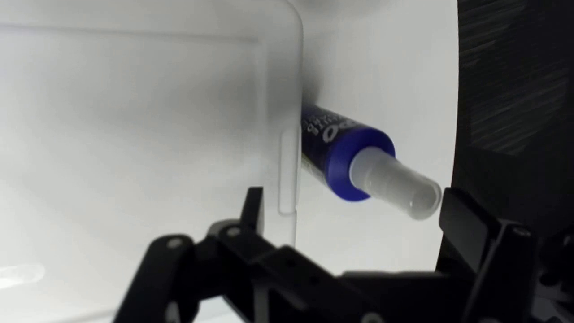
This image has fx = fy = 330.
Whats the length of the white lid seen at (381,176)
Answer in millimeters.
56
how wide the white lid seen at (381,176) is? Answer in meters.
0.021
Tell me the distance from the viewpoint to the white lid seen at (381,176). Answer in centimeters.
18.2
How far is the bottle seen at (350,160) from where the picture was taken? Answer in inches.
8.1
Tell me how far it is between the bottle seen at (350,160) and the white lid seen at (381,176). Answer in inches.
1.1
